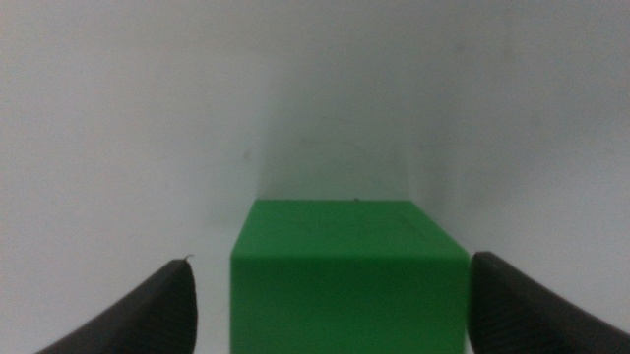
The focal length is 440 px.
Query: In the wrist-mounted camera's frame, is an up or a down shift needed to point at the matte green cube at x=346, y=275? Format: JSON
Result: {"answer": "up"}
